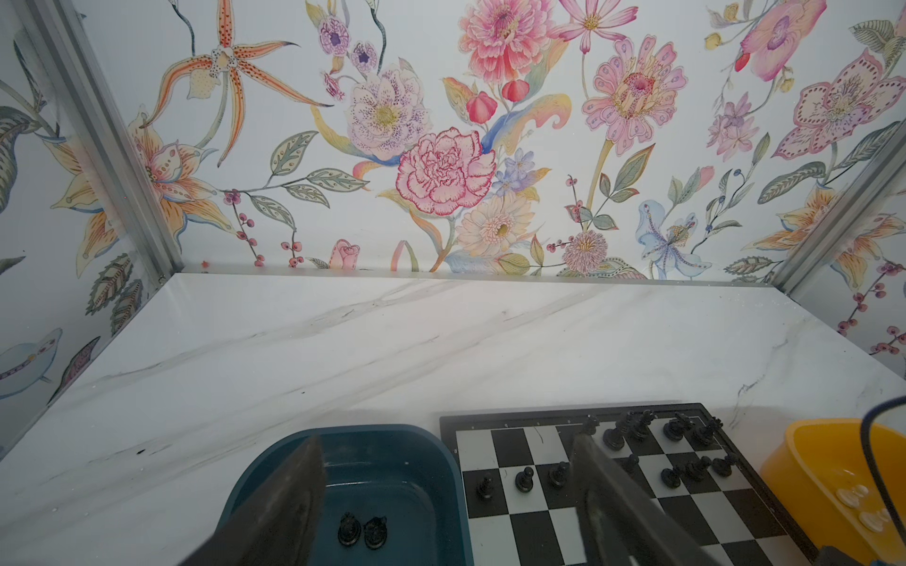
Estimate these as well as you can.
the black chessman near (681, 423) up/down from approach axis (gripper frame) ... Down 19.9 cm.
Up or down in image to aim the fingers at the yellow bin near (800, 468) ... Down.
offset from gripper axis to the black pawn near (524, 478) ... Right 7.0 cm; down 19.3 cm.
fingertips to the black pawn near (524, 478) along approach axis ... 11.6 cm.
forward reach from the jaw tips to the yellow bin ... 11.6 cm.
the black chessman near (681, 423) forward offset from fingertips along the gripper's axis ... 17.5 cm.
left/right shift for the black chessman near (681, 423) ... Right 25.4 cm.
